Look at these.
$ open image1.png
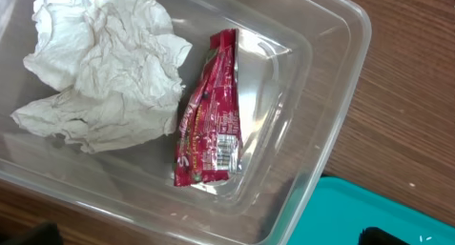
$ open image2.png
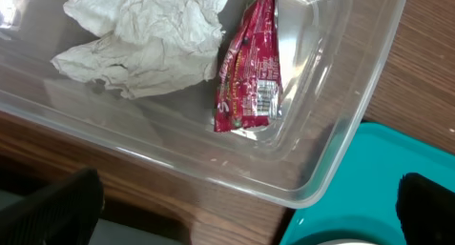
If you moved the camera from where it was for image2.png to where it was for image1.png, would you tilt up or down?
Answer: Up.
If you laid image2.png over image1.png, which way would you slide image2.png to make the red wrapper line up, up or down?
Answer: Down.
